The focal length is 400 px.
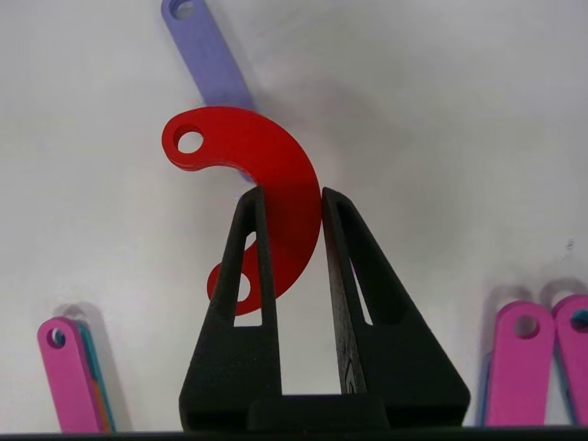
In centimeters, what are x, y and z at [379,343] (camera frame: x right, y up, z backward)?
(1.6, -2.4, -7.7)

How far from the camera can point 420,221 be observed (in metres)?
0.16

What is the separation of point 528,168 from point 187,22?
147mm

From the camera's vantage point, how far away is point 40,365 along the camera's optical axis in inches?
7.28

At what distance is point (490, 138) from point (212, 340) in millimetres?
136

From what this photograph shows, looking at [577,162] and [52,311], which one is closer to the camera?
[577,162]

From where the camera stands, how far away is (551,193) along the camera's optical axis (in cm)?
16.0

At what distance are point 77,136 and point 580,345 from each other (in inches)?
8.75

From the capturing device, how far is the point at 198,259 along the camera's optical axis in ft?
0.57

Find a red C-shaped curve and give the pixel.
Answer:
[271, 184]

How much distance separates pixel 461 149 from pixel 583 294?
0.243 feet

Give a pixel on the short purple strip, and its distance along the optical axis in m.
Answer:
(206, 54), 0.158 m

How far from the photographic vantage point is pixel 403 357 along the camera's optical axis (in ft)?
0.24

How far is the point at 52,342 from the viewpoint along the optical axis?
172 millimetres

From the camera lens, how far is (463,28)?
157 millimetres

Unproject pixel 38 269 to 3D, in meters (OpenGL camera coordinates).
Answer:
(-0.122, -0.023, -0.180)

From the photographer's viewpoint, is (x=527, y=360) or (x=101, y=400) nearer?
(x=527, y=360)

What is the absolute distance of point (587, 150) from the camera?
0.516 ft
